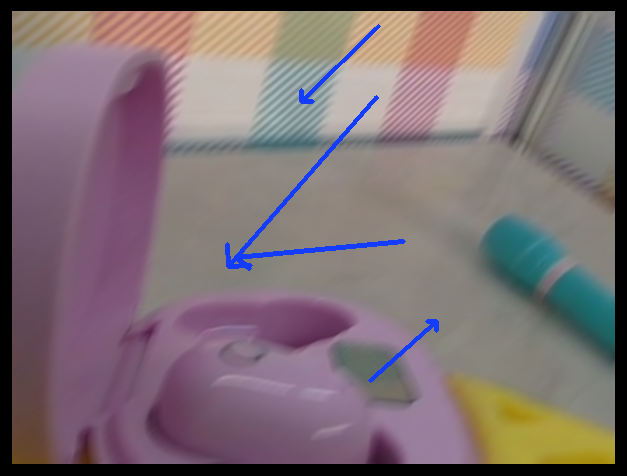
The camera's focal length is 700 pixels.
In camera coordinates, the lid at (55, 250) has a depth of 1.9 inches.
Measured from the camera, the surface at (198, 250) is 19.4 inches away.
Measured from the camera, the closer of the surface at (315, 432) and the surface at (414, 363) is the surface at (315, 432).
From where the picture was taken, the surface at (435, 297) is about 21.1 inches away.
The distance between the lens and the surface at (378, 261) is 21.7 inches.
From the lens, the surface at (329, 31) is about 25.9 inches away.
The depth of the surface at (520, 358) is 19.8 inches.
